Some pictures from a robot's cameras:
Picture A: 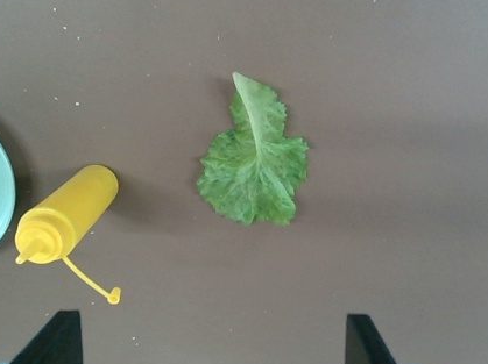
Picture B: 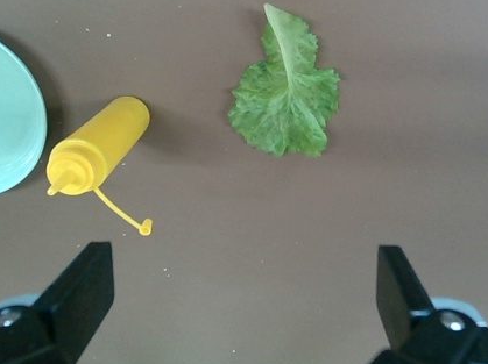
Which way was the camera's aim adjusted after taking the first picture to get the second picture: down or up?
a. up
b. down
b.

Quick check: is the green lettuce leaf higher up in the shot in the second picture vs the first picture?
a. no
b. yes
b.

